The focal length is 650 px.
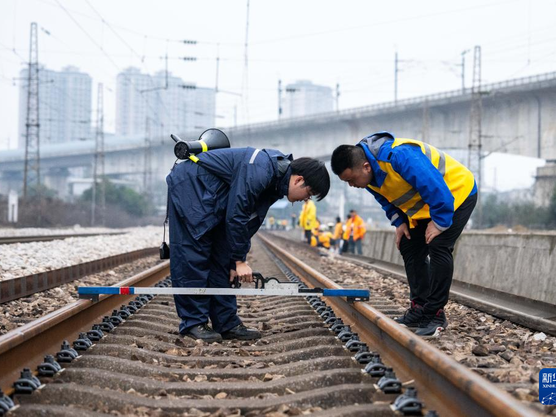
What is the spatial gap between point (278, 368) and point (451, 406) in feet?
3.64

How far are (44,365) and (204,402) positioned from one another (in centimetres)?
93

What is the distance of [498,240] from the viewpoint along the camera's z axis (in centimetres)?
846

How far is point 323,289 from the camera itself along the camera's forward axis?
5009mm

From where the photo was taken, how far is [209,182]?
4.46 meters

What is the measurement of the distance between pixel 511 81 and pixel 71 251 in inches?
1041

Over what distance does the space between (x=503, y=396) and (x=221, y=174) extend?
2616 mm

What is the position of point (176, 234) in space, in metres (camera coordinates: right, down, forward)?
(-0.71, 0.18, 4.53)

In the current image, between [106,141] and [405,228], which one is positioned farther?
[106,141]

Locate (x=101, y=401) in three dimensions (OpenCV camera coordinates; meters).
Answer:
(-0.78, 0.86, 2.89)

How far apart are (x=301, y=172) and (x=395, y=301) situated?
3228mm

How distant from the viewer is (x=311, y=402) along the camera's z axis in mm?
2930

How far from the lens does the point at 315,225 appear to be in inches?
906

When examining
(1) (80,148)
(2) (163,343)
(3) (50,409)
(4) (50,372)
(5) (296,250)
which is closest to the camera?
(3) (50,409)

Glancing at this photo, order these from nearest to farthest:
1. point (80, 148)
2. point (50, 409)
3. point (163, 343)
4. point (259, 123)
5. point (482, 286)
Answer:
point (50, 409), point (163, 343), point (482, 286), point (259, 123), point (80, 148)

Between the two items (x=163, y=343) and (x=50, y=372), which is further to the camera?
(x=163, y=343)

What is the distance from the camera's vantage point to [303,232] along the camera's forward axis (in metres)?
28.0

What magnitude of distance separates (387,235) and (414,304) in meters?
10.7

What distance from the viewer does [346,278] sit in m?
10.3

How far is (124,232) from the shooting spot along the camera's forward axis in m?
31.2

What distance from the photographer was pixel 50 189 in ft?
230

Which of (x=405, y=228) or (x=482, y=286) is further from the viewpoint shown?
(x=482, y=286)

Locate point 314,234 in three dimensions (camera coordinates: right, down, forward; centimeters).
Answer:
(127, 90, 2294)
